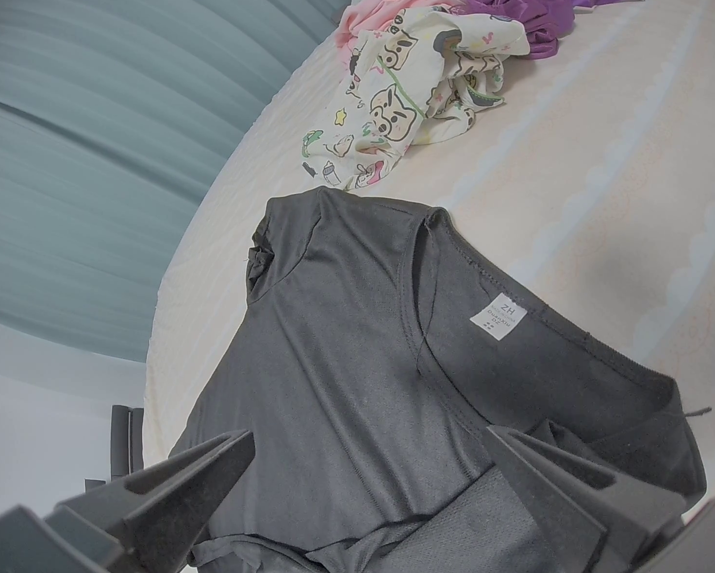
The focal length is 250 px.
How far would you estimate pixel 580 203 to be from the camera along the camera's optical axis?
0.120m

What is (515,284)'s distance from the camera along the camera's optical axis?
13.3 centimetres

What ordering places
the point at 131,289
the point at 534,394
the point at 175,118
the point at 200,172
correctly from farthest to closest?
the point at 131,289, the point at 200,172, the point at 175,118, the point at 534,394

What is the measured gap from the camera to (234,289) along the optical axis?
0.392m

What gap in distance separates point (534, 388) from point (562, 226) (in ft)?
0.317

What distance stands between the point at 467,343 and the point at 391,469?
9.5 centimetres

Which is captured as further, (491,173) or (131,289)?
(131,289)

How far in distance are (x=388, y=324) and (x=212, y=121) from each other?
1.510 meters

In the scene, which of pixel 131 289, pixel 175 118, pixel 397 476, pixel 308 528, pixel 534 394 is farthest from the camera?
pixel 131 289

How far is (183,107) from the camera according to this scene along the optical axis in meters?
0.978

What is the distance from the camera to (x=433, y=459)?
0.410ft

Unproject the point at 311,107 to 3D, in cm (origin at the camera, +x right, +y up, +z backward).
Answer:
(-10.1, 39.4, -48.8)

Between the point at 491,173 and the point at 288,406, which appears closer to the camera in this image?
the point at 491,173

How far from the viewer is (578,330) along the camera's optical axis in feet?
0.337

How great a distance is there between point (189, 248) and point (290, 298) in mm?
822

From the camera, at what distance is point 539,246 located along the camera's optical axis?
13.1 centimetres

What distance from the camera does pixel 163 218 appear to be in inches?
51.03

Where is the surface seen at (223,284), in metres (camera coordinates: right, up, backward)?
(-0.251, 0.007, -0.439)

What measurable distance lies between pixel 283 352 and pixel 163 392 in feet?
2.044

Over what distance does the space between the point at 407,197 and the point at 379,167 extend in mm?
55

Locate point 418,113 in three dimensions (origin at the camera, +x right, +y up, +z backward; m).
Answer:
(0.049, 0.144, -0.185)

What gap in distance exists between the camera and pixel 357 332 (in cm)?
19.3

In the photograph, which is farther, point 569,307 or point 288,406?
point 288,406
